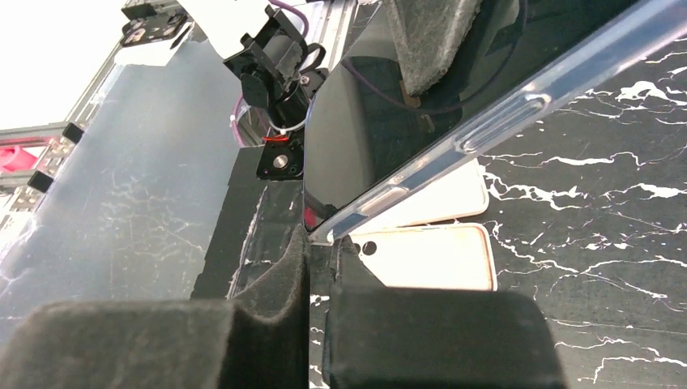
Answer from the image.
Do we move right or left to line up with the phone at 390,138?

right

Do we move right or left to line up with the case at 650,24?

right

